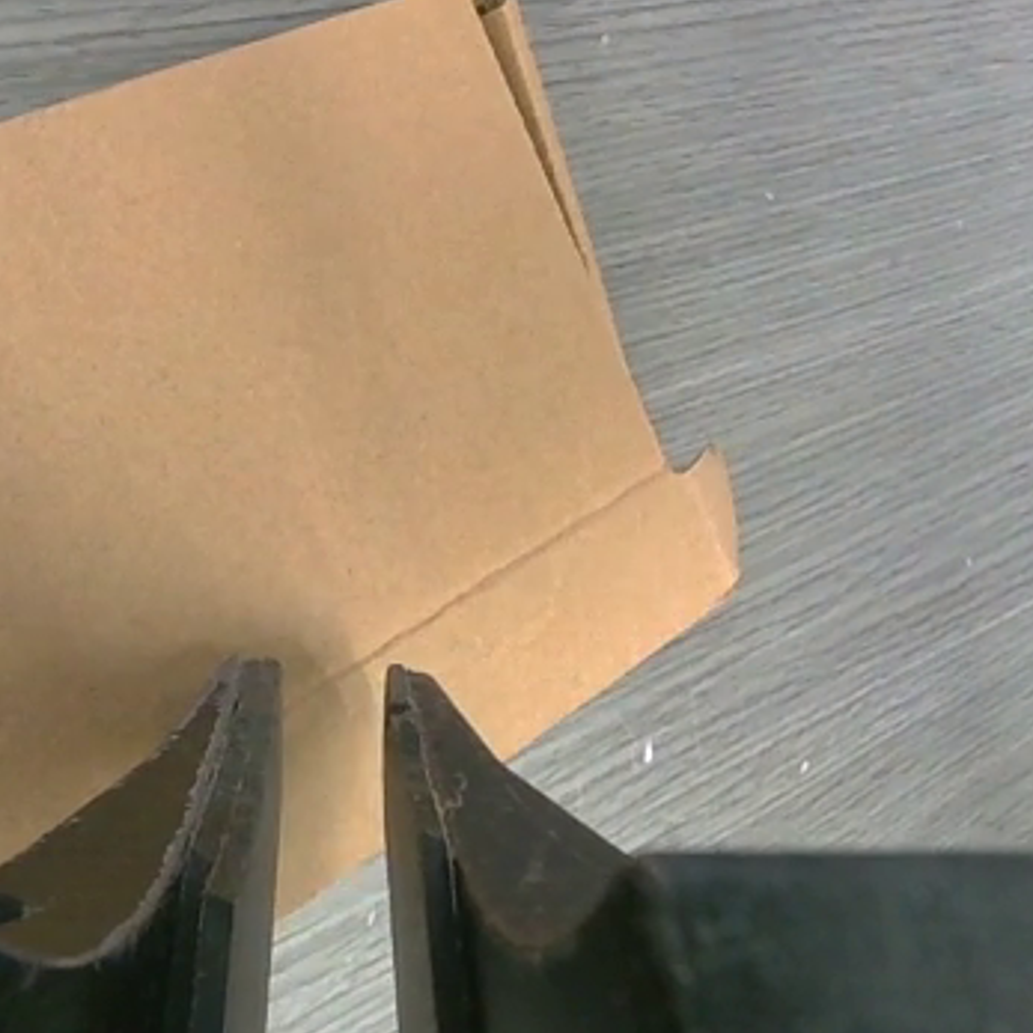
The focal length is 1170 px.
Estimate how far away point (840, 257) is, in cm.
26.5
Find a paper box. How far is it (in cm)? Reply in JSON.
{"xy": [135, 382], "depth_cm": 14.8}
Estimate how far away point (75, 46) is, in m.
0.174
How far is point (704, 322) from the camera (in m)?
0.244
